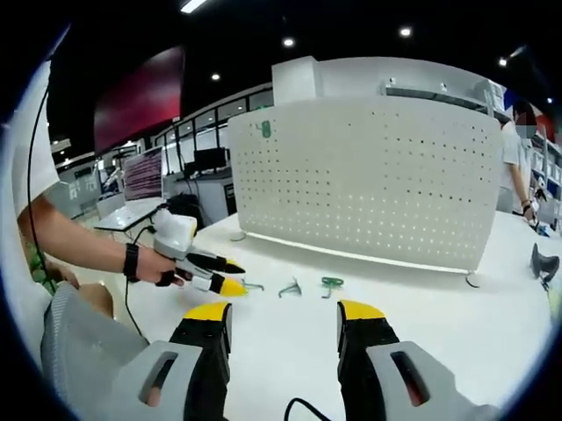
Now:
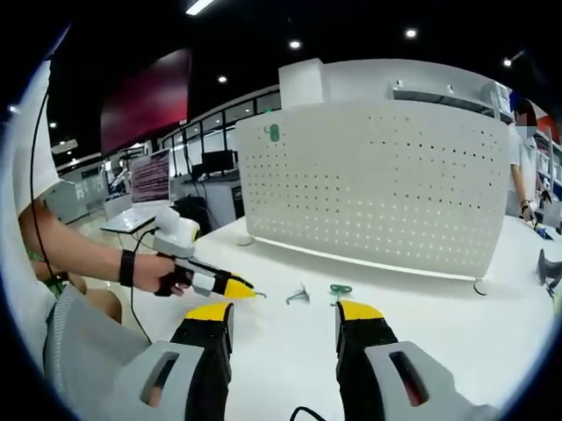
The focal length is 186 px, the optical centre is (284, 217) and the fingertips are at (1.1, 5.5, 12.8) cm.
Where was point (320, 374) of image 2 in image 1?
[316, 369]
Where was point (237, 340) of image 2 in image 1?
[235, 339]
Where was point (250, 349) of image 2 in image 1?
[245, 341]
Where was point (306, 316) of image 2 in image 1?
[299, 309]
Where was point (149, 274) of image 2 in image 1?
[151, 268]
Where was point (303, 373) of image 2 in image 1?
[298, 365]
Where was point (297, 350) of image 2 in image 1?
[291, 342]
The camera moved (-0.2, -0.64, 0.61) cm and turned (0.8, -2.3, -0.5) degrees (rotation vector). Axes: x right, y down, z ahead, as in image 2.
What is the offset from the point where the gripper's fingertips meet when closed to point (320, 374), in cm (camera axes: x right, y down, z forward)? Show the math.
In image 1: (316, 369)
Lens distortion: too large to triangulate
Depth ≈ 17.7 cm
Right of the camera ≈ 4.8 cm
Down from the camera ≈ 21.0 cm
Offset = (right, down, depth) - fingertips = (4.8, 21.0, 17.7) - (1.1, 5.5, 12.8) = (3.7, 15.5, 4.9) cm
Between the fingers? no
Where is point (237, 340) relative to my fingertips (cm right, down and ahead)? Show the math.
In image 1: (235, 339)
Lens distortion: too large to triangulate
Depth ≈ 24.2 cm
Right of the camera ≈ -7.4 cm
Down from the camera ≈ 19.7 cm
Offset = (right, down, depth) - fingertips = (-7.4, 19.7, 24.2) - (1.1, 5.5, 12.8) = (-8.5, 14.2, 11.4) cm
Between the fingers? no
